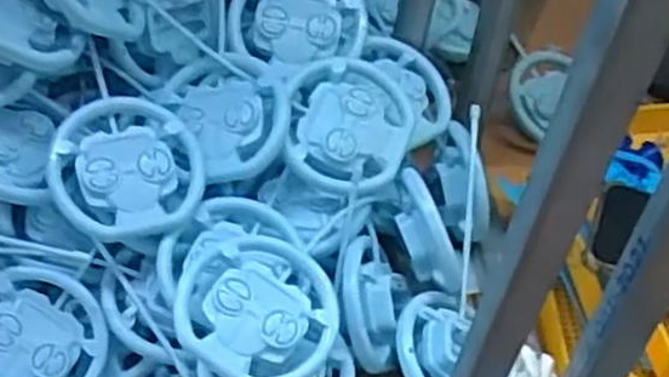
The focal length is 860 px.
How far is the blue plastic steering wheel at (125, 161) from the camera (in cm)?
58.5
